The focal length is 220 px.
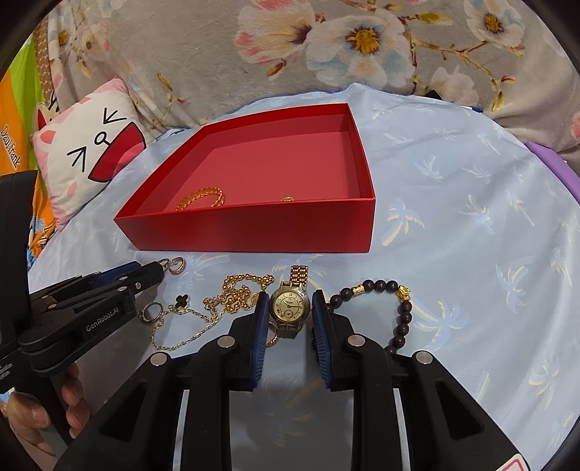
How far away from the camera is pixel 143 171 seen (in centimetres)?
38.0

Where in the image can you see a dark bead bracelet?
(403, 311)

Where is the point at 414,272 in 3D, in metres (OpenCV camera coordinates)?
(0.087, 0.020, 0.141)

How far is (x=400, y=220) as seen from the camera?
0.580 ft

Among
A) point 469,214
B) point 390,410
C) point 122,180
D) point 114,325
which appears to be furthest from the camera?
point 122,180

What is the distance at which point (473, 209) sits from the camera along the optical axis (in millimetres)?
165

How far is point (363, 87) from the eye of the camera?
0.353 metres

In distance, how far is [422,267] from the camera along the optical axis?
0.142 metres

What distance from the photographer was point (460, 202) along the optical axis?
17.6 centimetres

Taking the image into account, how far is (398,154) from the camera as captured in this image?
24.3 cm

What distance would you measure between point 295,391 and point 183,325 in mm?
93

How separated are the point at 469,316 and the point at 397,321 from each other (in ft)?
0.181

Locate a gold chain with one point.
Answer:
(236, 294)

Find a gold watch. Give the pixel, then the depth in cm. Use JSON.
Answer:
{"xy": [290, 306], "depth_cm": 12.0}

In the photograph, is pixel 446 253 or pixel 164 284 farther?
pixel 164 284

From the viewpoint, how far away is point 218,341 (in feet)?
0.250

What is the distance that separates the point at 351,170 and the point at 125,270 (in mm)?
254

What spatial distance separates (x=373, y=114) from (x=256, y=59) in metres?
0.284

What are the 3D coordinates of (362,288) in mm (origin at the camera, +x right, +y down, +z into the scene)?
(45, 29, 137)

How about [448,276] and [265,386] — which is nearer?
[265,386]

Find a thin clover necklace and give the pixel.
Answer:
[180, 301]

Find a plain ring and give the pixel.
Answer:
(152,312)
